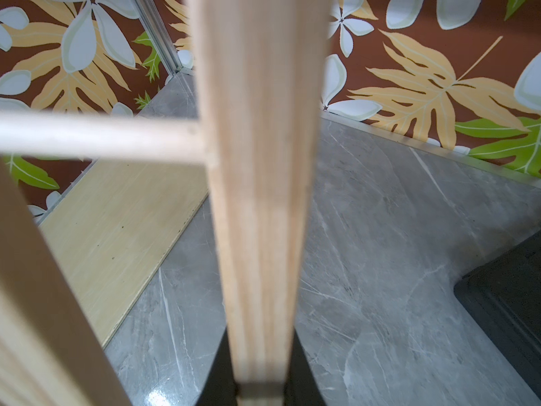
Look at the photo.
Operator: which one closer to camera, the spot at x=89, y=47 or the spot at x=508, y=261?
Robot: the spot at x=508, y=261
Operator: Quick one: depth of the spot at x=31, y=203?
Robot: ~50.6 cm
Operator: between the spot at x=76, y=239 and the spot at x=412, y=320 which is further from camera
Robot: the spot at x=76, y=239
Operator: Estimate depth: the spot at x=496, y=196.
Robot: ~37.9 cm
